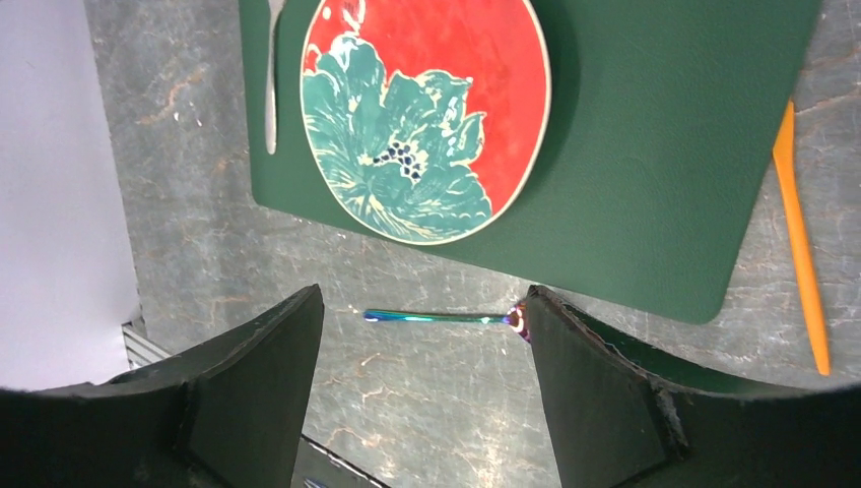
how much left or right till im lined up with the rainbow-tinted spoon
5.1 cm left
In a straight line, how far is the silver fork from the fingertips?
Around 35.7 cm
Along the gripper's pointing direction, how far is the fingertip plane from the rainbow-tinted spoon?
Around 14.0 cm
